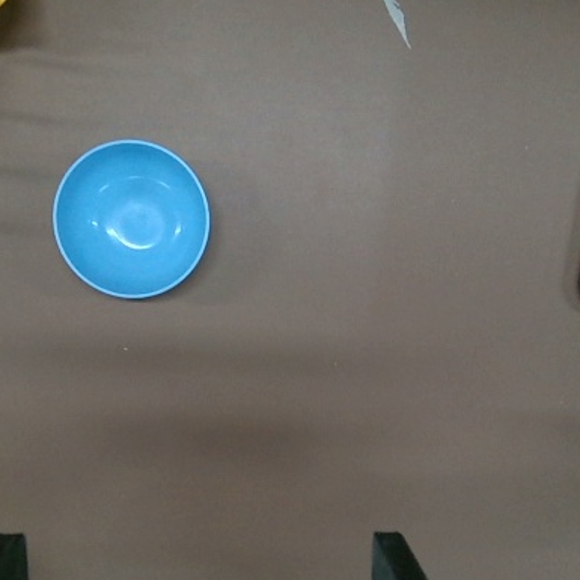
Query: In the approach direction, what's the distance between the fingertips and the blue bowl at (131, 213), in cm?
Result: 39.0
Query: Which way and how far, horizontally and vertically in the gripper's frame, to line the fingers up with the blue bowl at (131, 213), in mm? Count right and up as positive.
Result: [-89, 132]
